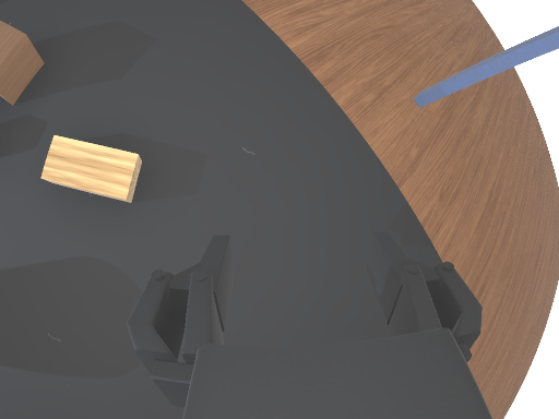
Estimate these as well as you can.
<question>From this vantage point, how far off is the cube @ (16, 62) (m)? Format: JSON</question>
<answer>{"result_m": 0.107}</answer>
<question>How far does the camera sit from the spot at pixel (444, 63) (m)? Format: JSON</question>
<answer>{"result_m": 1.568}</answer>
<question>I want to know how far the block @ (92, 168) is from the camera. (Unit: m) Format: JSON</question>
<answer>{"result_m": 0.137}</answer>
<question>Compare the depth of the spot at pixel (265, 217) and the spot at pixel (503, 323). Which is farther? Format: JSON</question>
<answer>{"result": "spot at pixel (503, 323)"}</answer>
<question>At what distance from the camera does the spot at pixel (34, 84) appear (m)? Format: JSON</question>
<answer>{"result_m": 0.134}</answer>
